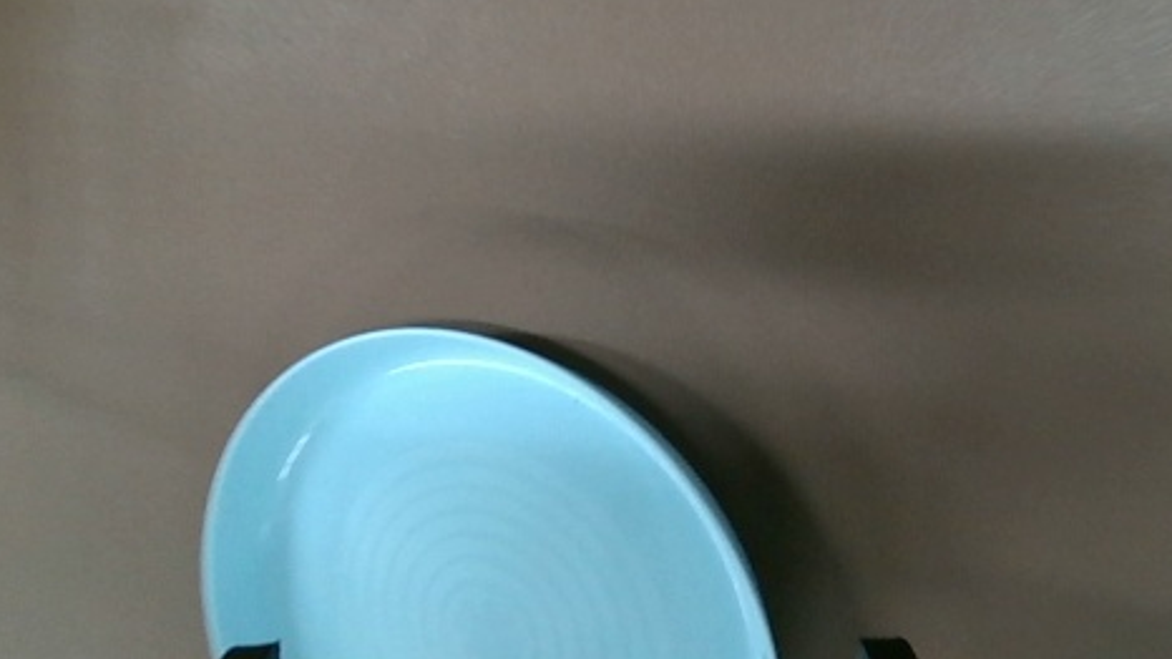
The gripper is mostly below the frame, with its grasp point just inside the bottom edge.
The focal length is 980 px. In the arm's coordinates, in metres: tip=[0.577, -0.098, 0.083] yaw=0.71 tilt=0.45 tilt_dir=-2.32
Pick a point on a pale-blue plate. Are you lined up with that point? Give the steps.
Pale-blue plate: at (504, 589)
Where the gripper would land: (747, 483)
Error right in the picture ≈ -0.071 m
Error up in the picture ≈ -0.042 m
Picture right, in the arm's axes = (cos(yaw), sin(yaw)) = (cos(0.71), sin(0.71)) = (0.758, 0.652)
Picture up, in the arm's axes = (-sin(yaw), cos(yaw)) = (-0.652, 0.758)
Move = error right × picture right + error up × picture up = -0.071 × (0.758, 0.652) + (-0.042) × (-0.652, 0.758) = (-0.026, -0.078) m
Target = tip + move = (0.577, -0.098) + (-0.026, -0.078) = (0.551, -0.176) m
Distance to move = √((-0.026)² + (-0.078)²) = 0.082 m
Lined up (within 0.02 m)? 0.082 ≥ 0.02, so no
